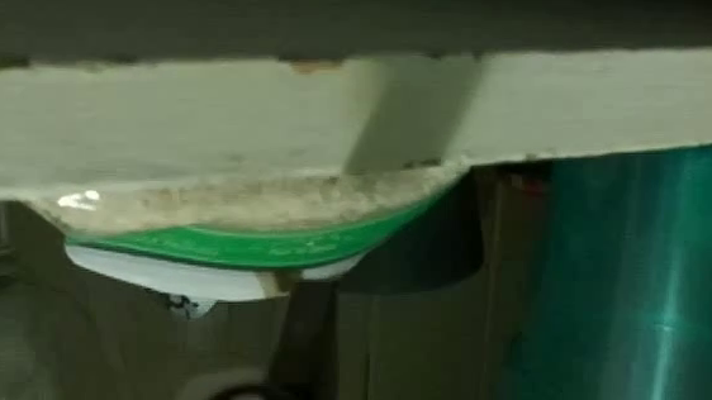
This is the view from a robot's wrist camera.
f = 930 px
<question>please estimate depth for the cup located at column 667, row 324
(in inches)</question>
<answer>Around 9.0 inches.</answer>
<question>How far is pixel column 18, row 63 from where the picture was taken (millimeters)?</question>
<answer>That's 133 millimeters.</answer>
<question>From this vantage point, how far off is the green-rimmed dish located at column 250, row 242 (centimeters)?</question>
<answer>Approximately 21.8 centimeters.</answer>
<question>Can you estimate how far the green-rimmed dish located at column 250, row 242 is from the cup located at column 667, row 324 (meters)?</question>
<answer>Just about 0.106 meters.</answer>
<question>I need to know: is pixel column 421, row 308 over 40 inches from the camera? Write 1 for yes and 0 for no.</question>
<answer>0</answer>
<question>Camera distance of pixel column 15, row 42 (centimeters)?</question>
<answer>Roughly 14.9 centimeters from the viewpoint.</answer>
